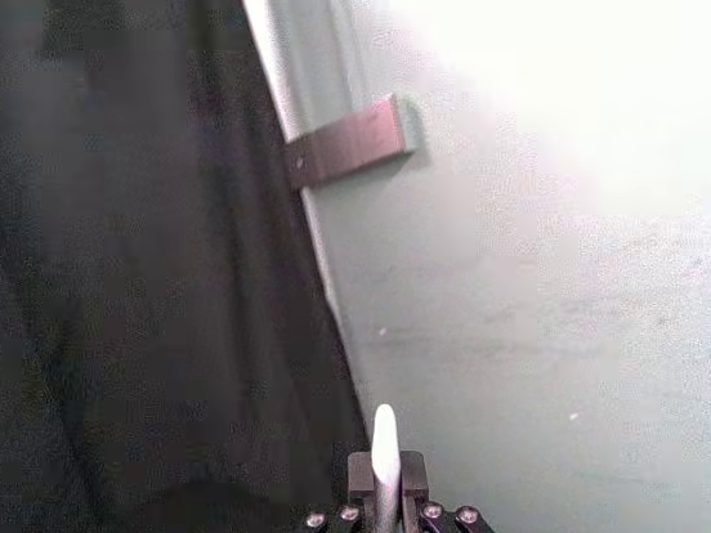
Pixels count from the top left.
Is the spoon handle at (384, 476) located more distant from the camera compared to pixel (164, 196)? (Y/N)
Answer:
N
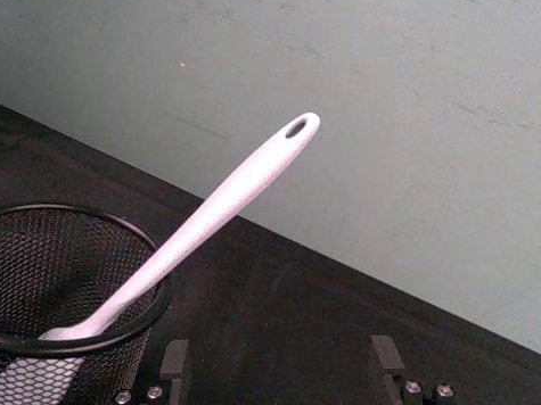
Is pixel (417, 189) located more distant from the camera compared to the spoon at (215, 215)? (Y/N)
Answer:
Y
